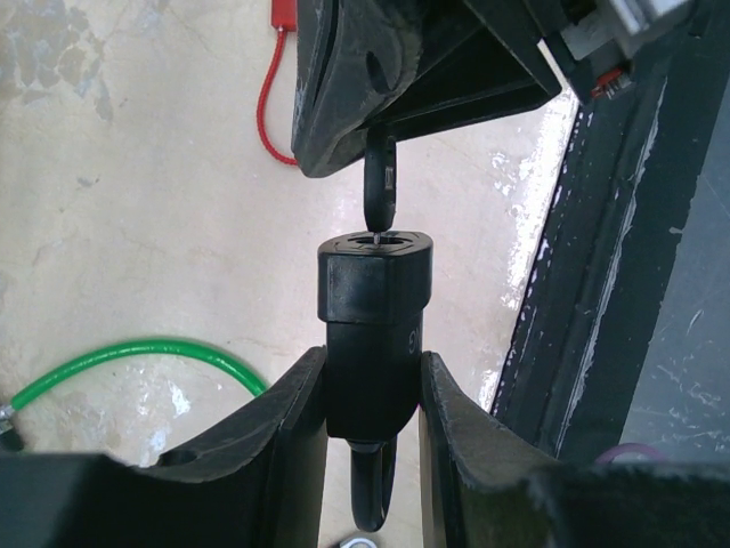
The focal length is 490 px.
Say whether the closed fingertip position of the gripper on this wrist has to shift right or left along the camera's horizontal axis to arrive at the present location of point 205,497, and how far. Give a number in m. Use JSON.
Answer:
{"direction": "left", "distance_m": 0.018}

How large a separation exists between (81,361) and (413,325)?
0.36 metres

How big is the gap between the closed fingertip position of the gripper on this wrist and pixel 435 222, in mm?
267

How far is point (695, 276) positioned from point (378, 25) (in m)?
0.41

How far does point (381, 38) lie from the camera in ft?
0.29

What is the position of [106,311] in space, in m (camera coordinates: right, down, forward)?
(-0.207, 0.030, 0.409)

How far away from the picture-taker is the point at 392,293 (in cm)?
11.6

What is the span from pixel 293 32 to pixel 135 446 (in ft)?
1.18

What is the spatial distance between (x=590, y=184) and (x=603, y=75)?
0.33 m

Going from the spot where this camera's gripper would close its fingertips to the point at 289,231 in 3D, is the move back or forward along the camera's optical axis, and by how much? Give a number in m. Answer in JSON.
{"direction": "forward", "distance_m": 0.256}

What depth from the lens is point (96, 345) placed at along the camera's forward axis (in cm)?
40.9

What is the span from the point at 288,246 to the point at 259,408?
0.32m

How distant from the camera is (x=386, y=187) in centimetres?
13.0

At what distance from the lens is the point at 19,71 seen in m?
0.41

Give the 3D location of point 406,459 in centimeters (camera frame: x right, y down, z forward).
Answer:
(3.5, 15.4, 40.4)

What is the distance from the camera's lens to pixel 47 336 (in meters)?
0.41

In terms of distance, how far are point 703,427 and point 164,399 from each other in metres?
0.45

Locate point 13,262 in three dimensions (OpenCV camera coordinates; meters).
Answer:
(-0.281, -0.009, 0.410)

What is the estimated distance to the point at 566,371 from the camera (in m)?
0.39

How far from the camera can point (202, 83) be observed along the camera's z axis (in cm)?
40.5

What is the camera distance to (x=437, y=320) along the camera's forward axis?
40.2 cm

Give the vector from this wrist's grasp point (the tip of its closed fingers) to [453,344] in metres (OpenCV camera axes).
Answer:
(0.070, 0.033, 0.253)
